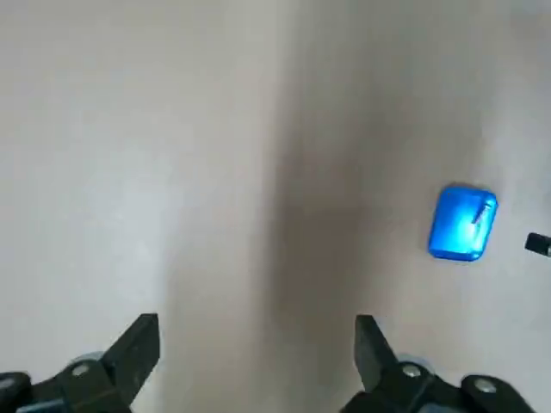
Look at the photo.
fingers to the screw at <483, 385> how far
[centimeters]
about 9.2 cm
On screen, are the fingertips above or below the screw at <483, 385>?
above
